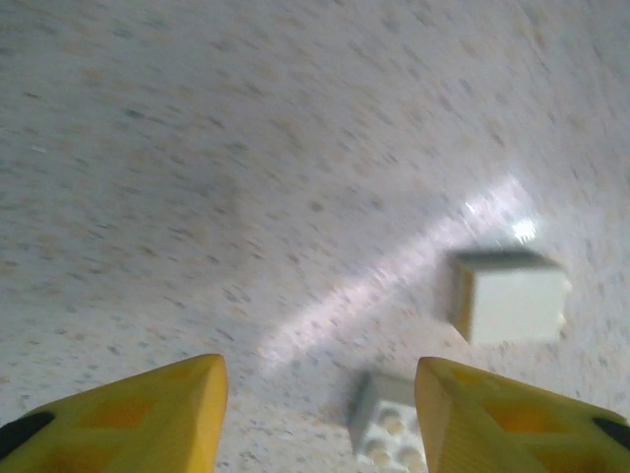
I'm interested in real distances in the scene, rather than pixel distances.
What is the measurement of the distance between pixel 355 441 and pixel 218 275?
9.4cm

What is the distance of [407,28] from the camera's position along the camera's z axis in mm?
136

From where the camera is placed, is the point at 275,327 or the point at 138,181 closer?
the point at 138,181

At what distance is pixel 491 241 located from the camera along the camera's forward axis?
161 mm

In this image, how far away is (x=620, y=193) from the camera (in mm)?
160

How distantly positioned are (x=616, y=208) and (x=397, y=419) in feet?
0.421

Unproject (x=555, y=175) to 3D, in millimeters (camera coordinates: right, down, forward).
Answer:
(98, -25, 155)

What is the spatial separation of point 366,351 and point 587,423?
4.46 inches

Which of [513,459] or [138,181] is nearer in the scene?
[513,459]

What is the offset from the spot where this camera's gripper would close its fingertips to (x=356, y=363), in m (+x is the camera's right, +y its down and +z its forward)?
(0.017, 0.022, 0.078)

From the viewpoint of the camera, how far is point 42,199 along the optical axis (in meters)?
0.142

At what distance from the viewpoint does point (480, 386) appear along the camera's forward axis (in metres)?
0.072

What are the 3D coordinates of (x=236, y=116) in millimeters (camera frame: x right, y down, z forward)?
(-29, -43, 140)

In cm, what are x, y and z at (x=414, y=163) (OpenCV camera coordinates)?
(3.9, -2.8, 14.9)

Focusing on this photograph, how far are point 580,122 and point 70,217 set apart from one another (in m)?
0.202

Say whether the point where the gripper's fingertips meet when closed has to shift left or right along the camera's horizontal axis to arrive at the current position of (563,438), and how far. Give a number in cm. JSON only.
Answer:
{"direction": "right", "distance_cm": 3.6}

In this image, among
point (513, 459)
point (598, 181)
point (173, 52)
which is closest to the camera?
point (513, 459)

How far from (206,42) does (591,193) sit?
0.163m

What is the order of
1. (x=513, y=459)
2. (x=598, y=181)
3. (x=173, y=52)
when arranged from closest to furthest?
(x=513, y=459), (x=173, y=52), (x=598, y=181)

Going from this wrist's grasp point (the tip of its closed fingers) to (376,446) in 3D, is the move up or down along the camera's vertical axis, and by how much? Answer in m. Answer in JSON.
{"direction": "down", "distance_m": 0.054}

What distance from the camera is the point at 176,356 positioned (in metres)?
0.163

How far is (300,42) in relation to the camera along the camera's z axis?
0.442 ft

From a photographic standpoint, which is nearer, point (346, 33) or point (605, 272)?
point (346, 33)

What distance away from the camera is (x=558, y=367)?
0.590ft

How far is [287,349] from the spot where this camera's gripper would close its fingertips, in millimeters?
76

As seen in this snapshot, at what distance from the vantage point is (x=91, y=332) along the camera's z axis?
0.516ft

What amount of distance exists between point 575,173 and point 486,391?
0.126 meters
